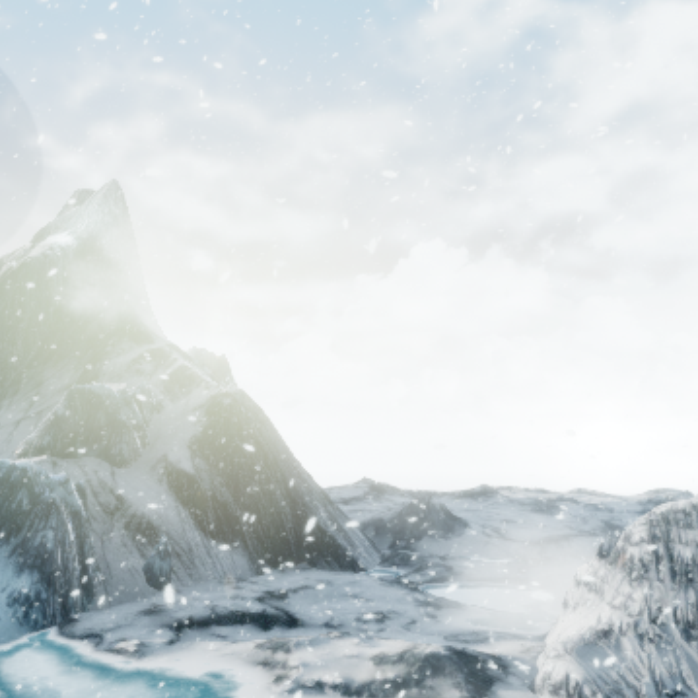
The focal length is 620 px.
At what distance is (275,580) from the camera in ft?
99.0

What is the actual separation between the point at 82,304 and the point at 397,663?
43.0 meters

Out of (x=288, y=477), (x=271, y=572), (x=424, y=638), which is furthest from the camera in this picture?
(x=288, y=477)

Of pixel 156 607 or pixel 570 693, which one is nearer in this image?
pixel 570 693

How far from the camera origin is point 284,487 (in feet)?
121

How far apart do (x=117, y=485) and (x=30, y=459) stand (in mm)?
4452

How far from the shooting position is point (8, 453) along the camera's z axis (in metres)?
35.9

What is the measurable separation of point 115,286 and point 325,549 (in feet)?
99.0

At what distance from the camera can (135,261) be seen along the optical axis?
199 feet

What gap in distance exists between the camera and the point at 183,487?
1300 inches

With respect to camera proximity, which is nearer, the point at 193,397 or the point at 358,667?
the point at 358,667

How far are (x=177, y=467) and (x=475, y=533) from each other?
74.1ft

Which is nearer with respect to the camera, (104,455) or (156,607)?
(156,607)

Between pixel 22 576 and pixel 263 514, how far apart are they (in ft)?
45.6

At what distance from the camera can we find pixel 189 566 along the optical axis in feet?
93.8

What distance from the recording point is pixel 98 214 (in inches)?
2363

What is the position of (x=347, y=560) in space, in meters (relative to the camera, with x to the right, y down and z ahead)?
(-0.25, 12.03, 35.51)

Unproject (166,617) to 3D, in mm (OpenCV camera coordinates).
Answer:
(-6660, 9688, 22213)

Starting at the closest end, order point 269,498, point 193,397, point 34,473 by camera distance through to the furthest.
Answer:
1. point 34,473
2. point 269,498
3. point 193,397

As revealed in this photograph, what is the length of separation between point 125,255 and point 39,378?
18453 mm

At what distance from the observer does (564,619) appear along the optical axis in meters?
20.6

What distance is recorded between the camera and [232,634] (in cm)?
2099

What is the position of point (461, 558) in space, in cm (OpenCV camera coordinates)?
(684, 1309, 3947)
